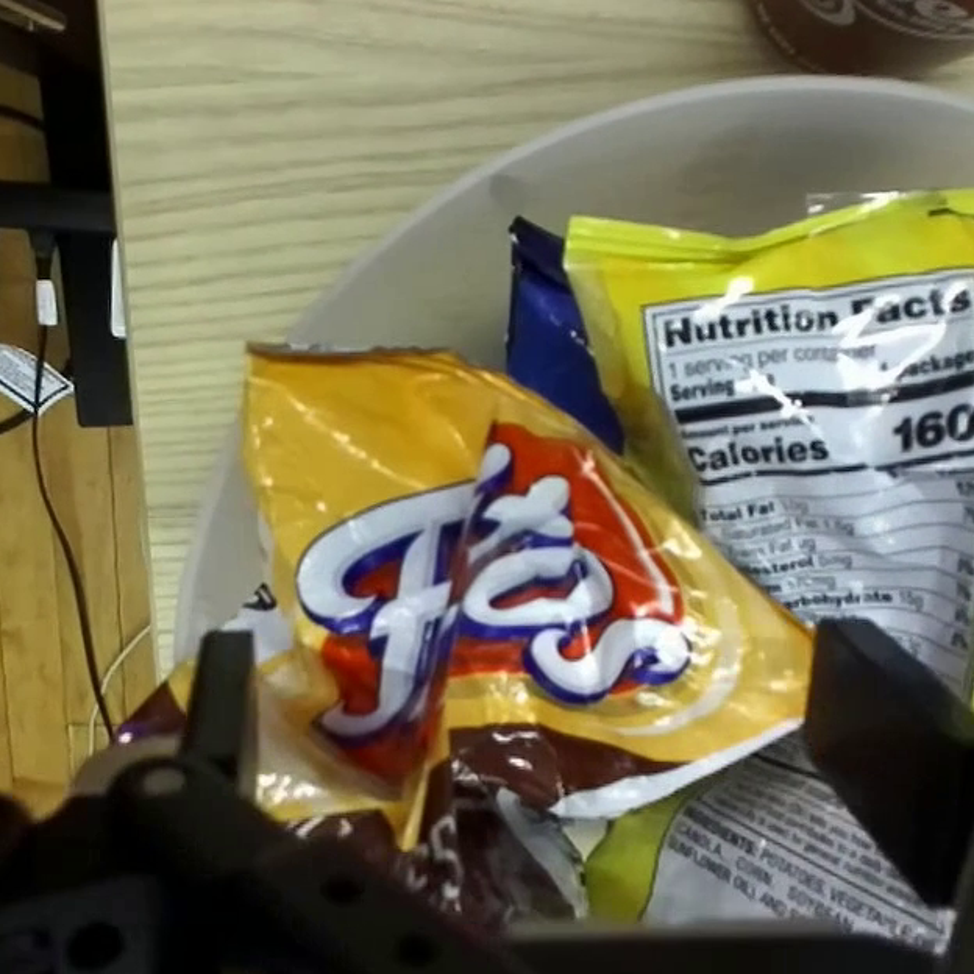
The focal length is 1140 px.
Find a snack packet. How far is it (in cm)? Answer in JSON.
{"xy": [960, 387], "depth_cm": 16.5}
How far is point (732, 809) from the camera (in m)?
0.191
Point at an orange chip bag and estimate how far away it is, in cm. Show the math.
Position in the image: (537, 642)
Edge pixels: (279, 603), (723, 558)
Size in pixels = √((723 − 279)² + (603 − 558)²) = 446 px
Real size ≈ 6.8 cm
Distance from the camera = focal length × real size ÷ size in pixels = 1140 × 6.8 ÷ 446 = 17.4 cm
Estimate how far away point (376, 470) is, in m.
0.172
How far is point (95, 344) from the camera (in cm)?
97.2
